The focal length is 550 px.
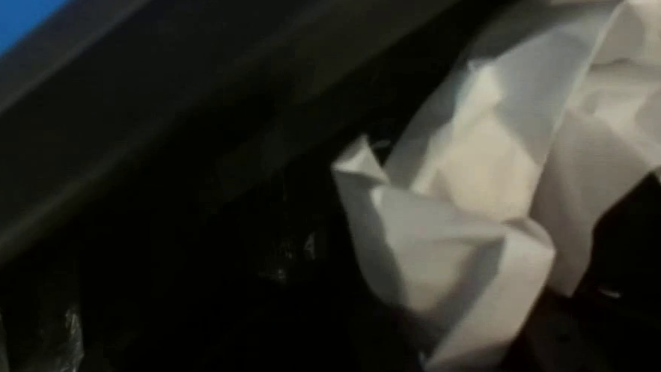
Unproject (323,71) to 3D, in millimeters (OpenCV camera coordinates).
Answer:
(-1, -15, 73)

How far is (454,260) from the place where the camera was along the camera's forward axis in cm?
9.8

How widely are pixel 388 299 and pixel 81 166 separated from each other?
5.9 centimetres

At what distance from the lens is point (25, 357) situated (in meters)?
0.279

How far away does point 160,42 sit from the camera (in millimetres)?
70

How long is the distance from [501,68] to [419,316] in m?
0.047

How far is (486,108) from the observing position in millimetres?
97

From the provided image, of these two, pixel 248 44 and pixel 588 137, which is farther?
pixel 588 137

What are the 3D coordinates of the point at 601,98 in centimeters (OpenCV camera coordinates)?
(4.8, -1.6, 10.0)

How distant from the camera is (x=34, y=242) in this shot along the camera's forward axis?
0.260 ft

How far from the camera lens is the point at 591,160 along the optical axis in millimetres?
103

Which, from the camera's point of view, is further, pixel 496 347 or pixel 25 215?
pixel 496 347

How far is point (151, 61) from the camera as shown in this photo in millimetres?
70

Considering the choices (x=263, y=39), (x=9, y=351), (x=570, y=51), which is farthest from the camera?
(x=9, y=351)

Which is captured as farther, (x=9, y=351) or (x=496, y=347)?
(x=9, y=351)

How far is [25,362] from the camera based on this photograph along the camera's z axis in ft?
0.920

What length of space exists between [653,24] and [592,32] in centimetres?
1.2

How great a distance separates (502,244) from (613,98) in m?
0.033

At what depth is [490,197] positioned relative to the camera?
10.0cm

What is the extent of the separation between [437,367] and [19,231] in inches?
2.93

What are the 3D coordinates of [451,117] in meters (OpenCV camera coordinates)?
(0.021, -0.012, 0.095)

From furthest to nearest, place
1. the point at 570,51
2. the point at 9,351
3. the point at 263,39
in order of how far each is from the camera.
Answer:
1. the point at 9,351
2. the point at 570,51
3. the point at 263,39

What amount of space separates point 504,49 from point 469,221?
3.0 centimetres
